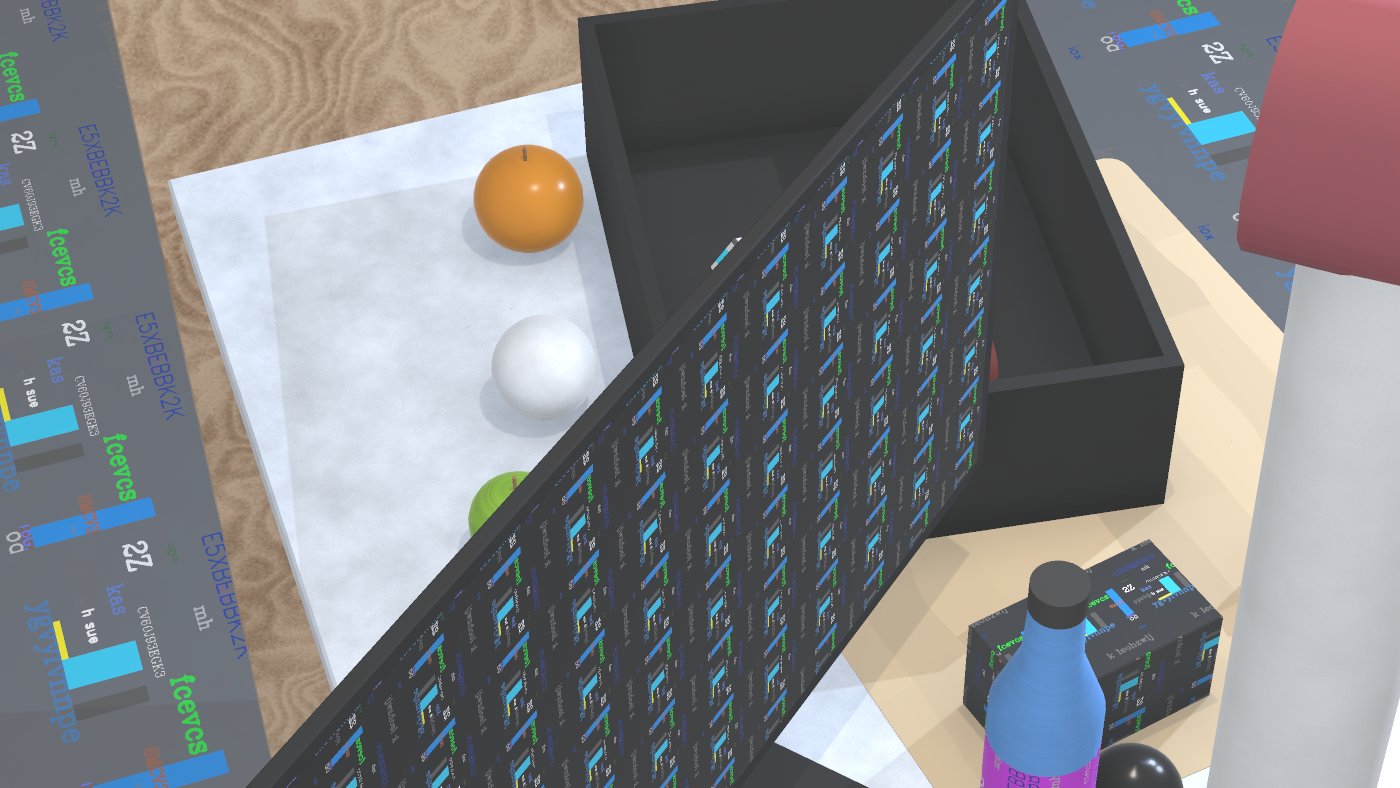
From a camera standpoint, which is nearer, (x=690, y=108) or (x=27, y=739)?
(x=690, y=108)

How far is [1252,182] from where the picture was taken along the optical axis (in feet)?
2.675

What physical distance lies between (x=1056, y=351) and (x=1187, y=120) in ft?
5.310

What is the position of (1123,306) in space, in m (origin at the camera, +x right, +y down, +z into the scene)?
(0.260, -0.054, 1.674)

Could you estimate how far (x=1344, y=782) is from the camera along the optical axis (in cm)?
104.0

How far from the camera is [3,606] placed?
9.222 ft

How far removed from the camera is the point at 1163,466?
5.436 feet

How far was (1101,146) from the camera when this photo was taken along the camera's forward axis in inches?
129.54

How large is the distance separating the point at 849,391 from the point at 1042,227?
53.1cm

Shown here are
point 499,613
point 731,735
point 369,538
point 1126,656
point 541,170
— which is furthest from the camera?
point 541,170

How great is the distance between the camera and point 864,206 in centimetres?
127.9

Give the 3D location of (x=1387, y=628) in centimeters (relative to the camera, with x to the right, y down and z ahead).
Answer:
(24.4, 8.3, 96.9)

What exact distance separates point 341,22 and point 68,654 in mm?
1047

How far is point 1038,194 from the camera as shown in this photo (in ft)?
6.057

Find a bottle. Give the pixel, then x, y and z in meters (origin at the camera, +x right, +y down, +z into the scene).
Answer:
(1047,693), at (0.174, 0.150, 1.365)

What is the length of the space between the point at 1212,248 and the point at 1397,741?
1.660 m

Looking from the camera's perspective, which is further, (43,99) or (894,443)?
(43,99)

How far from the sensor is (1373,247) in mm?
814
